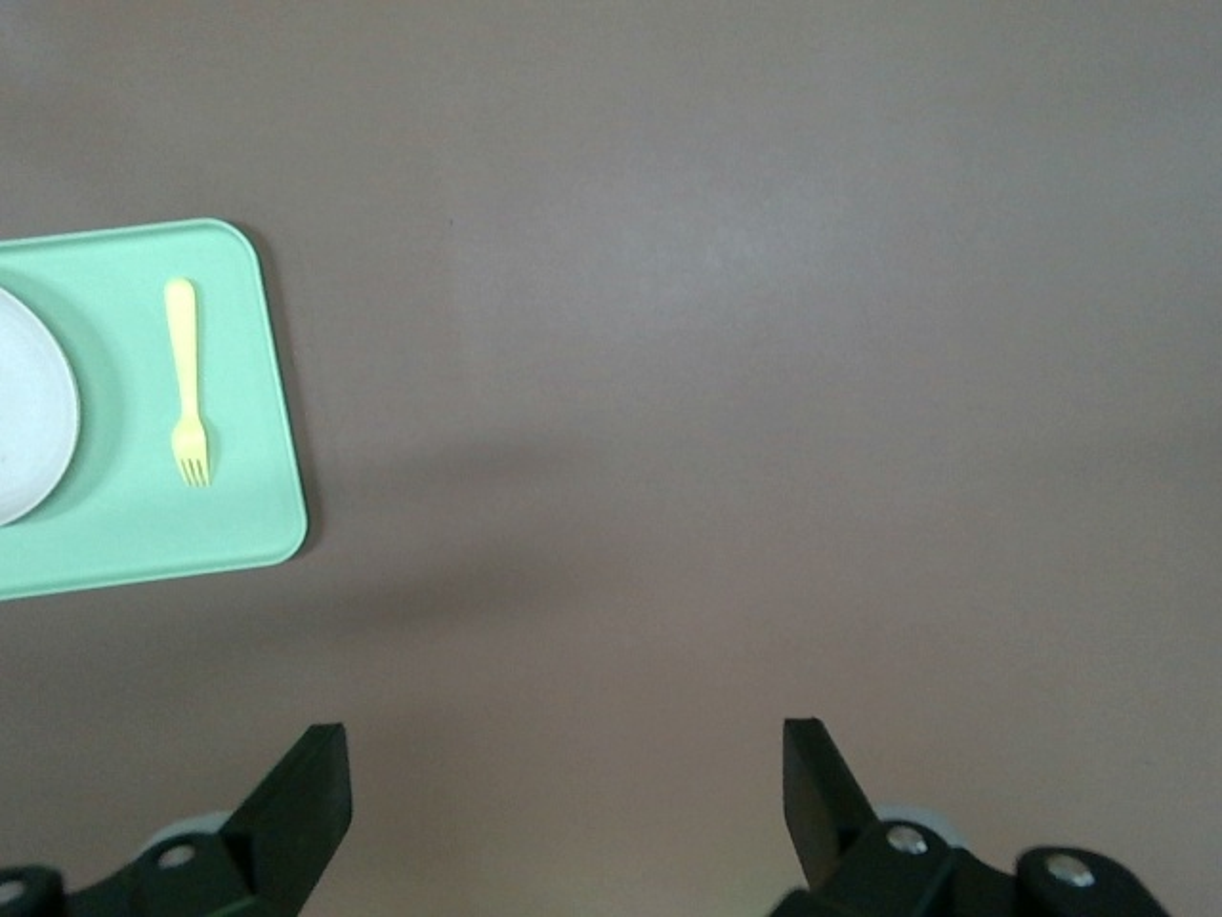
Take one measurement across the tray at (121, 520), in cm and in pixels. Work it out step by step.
Actual size: about 26.7 cm
Opposite edges: (111, 230), (156, 577)
Apparent size = sqrt((156 - 111)^2 + (577 - 230)^2) = 350 px
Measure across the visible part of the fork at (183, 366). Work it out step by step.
Actual size: about 15.7 cm
Opposite edges: (176, 280), (193, 485)
Apparent size = sqrt((193 - 176)^2 + (485 - 280)^2) = 206 px
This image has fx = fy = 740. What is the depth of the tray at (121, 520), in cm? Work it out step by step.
Depth = focal length * actual size / apparent size = 740 * 26.7 / 350 = 56.5 cm
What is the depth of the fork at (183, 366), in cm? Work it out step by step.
Depth = focal length * actual size / apparent size = 740 * 15.7 / 206 = 56.4 cm
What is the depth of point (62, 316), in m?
0.55
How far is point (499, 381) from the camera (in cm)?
57.8
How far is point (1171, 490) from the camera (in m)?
0.61
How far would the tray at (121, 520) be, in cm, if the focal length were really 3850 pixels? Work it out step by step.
Depth = focal length * actual size / apparent size = 3850 * 26.7 / 350 = 293.7 cm
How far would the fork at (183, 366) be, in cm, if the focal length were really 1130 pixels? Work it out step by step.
Depth = focal length * actual size / apparent size = 1130 * 15.7 / 206 = 86.1 cm
